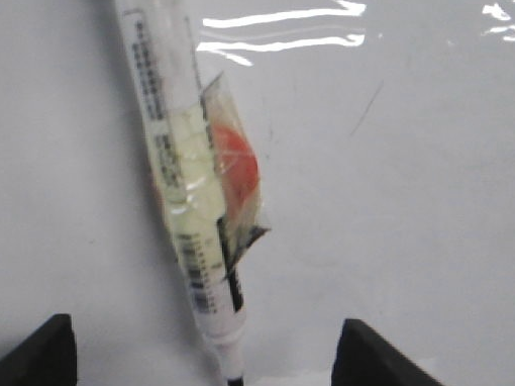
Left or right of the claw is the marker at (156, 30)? Left, that's it.
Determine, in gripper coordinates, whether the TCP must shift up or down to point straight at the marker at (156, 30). You'd move up.
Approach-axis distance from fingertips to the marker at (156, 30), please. Roughly 1.7 cm ahead of the tips.
